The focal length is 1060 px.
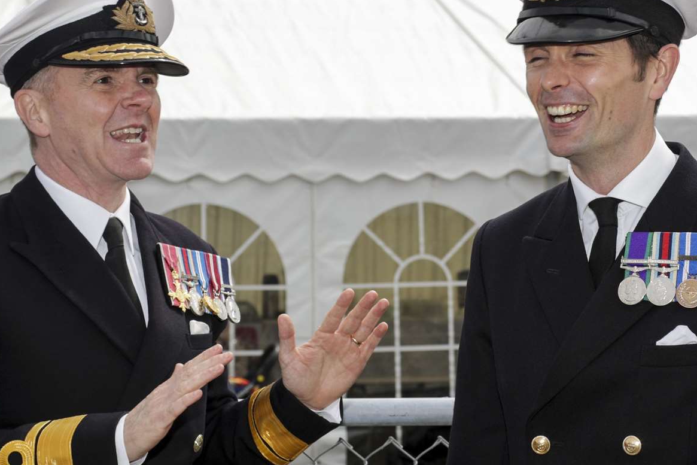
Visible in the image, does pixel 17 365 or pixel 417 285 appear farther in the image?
pixel 417 285

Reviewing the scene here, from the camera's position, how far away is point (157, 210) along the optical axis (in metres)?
6.44

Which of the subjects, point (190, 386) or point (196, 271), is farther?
point (196, 271)

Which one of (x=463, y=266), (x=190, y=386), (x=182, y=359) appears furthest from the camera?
(x=463, y=266)

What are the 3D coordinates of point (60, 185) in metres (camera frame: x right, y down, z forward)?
(-0.62, -0.10, 2.29)

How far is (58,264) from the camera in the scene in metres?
2.15

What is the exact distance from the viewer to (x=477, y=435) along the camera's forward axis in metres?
2.07

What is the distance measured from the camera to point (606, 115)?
2.03m

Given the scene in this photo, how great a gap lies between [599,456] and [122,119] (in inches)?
47.4

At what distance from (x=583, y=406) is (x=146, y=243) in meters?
1.01

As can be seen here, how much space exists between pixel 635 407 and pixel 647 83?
635mm

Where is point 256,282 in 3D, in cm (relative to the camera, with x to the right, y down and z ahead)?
(-67, 36, 771)

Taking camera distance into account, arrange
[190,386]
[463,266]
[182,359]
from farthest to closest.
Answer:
[463,266] > [182,359] > [190,386]

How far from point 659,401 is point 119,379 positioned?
103 centimetres

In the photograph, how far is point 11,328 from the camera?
2051mm

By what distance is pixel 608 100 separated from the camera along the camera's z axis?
2.04 m

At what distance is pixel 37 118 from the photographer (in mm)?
2292

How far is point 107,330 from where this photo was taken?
210 centimetres

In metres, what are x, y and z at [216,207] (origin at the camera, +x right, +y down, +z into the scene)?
(-0.95, -0.18, 7.67)

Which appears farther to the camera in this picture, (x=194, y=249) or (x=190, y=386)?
(x=194, y=249)

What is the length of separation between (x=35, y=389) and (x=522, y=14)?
4.04ft

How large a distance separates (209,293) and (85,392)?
0.45 m

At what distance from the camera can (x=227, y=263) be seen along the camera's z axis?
266 cm
